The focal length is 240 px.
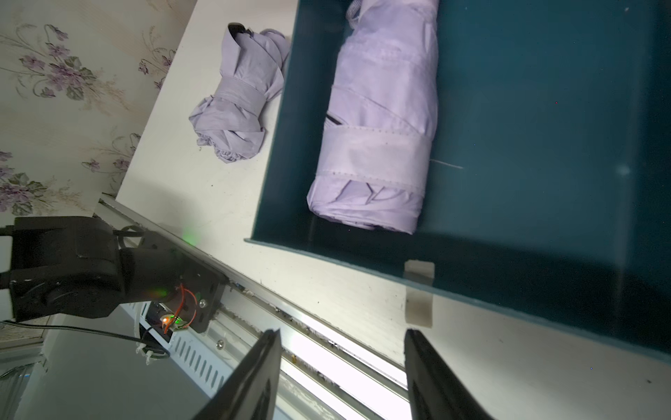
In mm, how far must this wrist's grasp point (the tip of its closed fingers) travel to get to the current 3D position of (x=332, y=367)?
155

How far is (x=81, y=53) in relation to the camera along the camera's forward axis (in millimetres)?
420

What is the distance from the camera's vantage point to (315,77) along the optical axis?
167 mm

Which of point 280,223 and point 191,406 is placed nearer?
point 280,223

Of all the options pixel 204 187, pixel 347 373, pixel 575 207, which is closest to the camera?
pixel 575 207

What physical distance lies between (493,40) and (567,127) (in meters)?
0.066

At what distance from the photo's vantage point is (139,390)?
0.316 meters

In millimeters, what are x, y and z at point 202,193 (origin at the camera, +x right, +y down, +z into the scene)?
(-202, -22, 353)

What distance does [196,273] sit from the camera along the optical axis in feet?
0.996

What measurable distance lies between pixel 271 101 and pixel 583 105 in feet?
1.055

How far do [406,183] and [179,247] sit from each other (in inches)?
13.61

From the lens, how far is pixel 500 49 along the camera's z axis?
141mm

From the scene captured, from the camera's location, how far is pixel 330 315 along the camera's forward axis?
233 mm

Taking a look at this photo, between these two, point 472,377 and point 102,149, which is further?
point 102,149

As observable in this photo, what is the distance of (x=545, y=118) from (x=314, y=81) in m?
0.139

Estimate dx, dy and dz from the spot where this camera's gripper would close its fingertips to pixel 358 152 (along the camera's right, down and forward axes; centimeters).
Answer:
(1.1, -8.1, 4.0)

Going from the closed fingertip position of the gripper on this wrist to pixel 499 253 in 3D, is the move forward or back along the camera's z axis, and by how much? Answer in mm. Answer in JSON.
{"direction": "forward", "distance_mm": 36}

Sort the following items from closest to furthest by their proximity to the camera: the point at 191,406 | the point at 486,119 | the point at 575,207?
the point at 575,207, the point at 486,119, the point at 191,406

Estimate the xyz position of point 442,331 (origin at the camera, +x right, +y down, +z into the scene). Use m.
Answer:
(0.086, 0.093, 0.192)

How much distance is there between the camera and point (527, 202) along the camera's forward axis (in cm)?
12.7

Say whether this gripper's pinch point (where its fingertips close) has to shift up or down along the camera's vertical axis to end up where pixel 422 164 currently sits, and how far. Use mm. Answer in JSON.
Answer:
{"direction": "up", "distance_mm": 74}

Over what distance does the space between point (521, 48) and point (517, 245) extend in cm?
10.5

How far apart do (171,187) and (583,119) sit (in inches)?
19.05

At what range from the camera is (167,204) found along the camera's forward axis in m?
0.383

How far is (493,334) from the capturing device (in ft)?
0.584

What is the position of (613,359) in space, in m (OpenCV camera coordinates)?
(0.177, 0.090, 0.151)

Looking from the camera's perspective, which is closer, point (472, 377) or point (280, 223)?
point (280, 223)
